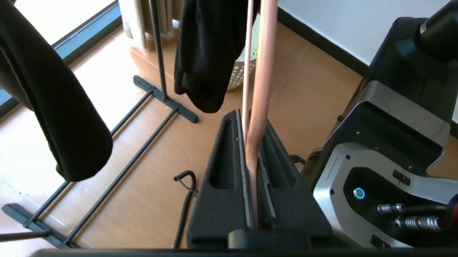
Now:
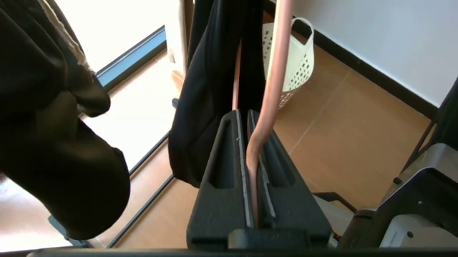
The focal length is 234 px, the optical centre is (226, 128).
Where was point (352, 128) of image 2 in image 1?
[312, 98]
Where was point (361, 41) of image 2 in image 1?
[316, 14]
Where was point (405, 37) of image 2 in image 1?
[355, 9]
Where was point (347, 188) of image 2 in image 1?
[309, 153]
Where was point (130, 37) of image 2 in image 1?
[81, 12]
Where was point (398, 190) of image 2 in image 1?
[340, 125]
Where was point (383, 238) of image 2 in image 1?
[327, 164]
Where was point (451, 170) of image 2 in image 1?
[382, 102]
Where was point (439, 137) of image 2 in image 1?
[373, 76]
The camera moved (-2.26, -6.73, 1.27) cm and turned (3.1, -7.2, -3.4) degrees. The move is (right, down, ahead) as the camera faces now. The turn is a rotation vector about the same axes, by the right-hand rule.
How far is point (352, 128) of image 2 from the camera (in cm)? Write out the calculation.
In image 1: (312, 98)
Lens distortion: small
With the camera's turn undone = (312, 98) rotated by (-3.1, 7.2, 3.4) degrees = (348, 116)
Shift in y = 116 - 128 = -12 px
Pixels from centre = 116 - 128 = -12 px
Depth = (focal length * move down - pixels from centre * move ahead) / shift = (234 * (-6.73) - (-12) * 1.27) / (-12) = (-1574.82 - (-15.24)) / (-12) = -1559.58 / (-12) = 130.0 cm
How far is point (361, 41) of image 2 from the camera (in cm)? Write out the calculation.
In image 1: (316, 14)
Lens distortion: small
With the camera's turn undone = (316, 14) rotated by (-3.1, 7.2, 3.4) degrees = (356, 30)
Shift in y = 30 - 41 = -11 px
Pixels from centre = 30 - 128 = -98 px
Depth = (focal length * move down - pixels from centre * move ahead) / shift = (234 * (-6.73) - (-98) * 1.27) / (-11) = (-1574.82 - (-124.46)) / (-11) = -1450.36 / (-11) = 131.9 cm
